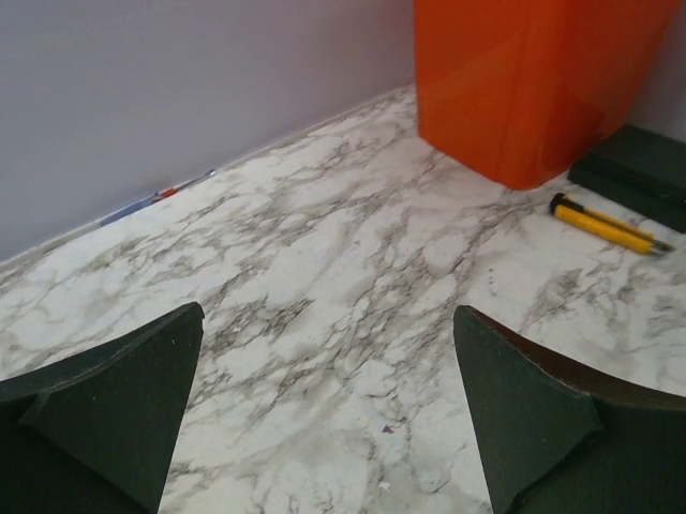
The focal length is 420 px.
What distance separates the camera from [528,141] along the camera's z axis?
529mm

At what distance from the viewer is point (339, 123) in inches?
30.36

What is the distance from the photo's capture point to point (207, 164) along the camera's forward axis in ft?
2.31

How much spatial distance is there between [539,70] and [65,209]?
657 mm

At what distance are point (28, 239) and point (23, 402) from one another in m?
0.67

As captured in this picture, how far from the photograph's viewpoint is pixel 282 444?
36.9cm

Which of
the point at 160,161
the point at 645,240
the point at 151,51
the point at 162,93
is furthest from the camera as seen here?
the point at 160,161

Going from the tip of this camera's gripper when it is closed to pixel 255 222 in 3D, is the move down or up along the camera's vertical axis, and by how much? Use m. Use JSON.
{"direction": "up", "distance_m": 0.075}

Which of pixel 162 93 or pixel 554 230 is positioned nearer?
pixel 554 230

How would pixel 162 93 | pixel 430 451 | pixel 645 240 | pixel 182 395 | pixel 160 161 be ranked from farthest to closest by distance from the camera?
pixel 160 161
pixel 162 93
pixel 645 240
pixel 430 451
pixel 182 395

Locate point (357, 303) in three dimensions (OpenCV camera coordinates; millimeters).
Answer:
(12, 46, 473)

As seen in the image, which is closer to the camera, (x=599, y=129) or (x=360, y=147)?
(x=599, y=129)

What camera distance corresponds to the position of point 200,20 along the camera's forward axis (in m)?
0.58

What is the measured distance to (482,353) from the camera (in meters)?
0.12

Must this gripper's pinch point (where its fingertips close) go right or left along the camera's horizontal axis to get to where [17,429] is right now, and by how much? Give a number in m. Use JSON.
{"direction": "left", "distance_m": 0.045}

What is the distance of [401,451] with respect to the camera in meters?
0.36

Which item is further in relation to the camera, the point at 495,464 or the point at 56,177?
the point at 56,177

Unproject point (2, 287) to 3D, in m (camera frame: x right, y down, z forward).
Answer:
(-0.451, 0.033, 0.545)

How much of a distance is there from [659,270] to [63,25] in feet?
2.47

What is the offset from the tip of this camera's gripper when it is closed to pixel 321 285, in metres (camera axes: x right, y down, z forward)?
(-0.023, 0.008, 0.347)

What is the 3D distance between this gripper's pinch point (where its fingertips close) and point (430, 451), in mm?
260

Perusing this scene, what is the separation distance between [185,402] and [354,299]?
0.35m

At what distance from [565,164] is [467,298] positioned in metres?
0.29

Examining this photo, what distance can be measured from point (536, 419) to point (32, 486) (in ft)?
0.31

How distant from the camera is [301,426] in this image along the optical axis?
37.9cm

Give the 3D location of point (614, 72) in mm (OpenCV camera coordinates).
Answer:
(337, -239, 522)

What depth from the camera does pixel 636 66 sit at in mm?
545
